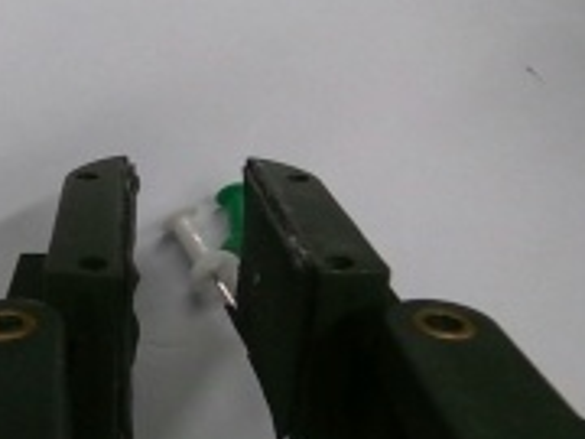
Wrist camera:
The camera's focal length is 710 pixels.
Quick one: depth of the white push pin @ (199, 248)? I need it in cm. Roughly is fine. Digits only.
12
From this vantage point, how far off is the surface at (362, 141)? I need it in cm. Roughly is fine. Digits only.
15
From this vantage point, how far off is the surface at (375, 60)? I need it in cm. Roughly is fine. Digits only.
16
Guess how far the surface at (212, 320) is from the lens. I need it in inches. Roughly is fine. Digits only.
5
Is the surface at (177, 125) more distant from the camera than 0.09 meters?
Yes
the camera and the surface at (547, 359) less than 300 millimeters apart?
Yes
